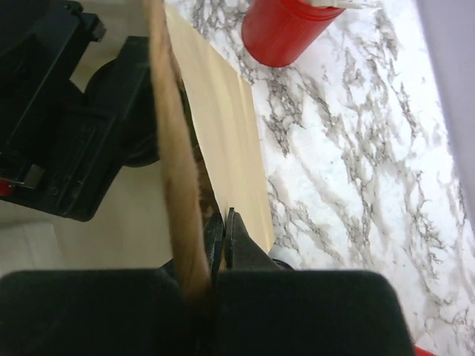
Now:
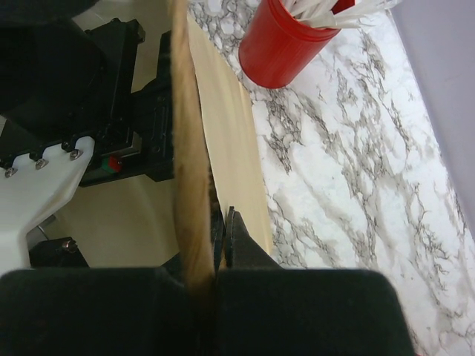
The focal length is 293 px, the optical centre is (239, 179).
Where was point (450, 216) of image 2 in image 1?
[451, 206]
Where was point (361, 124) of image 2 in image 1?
[366, 107]
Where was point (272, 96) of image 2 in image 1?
[274, 75]
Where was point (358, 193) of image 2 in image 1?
[356, 179]
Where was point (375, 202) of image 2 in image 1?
[374, 188]
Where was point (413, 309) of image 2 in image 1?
[401, 295]
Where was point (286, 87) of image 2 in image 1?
[290, 66]
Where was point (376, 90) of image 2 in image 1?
[386, 71]
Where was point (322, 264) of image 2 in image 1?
[314, 247]
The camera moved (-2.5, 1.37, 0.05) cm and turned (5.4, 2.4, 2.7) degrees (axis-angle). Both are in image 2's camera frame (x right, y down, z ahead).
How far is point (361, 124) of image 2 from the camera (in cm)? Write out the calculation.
Match in image 1: (366, 107)
Lens distortion: small
Without the rotation = (366, 107) rotated by (-5.4, -2.4, -2.7) degrees = (347, 131)
Parallax in x = 347 - 361 = -14 px
Pixels from centre = 347 - 239 = 108 px
Depth = (focal length * move right - pixels from centre * move ahead) / parallax = (293 * (-2.5) - 108 * 0.05) / (-14) = (-732.5 - 5.4) / (-14) = -737.9 / (-14) = 52.7 cm
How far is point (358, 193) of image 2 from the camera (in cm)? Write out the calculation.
Match in image 1: (356, 179)
Lens distortion: small
Without the rotation = (356, 179) rotated by (-5.4, -2.4, -2.7) degrees = (343, 201)
Parallax in x = 343 - 358 = -15 px
Pixels from centre = 343 - 239 = 104 px
Depth = (focal length * move right - pixels from centre * move ahead) / parallax = (293 * (-2.5) - 104 * 0.05) / (-15) = (-732.5 - 5.2) / (-15) = -737.7 / (-15) = 49.2 cm
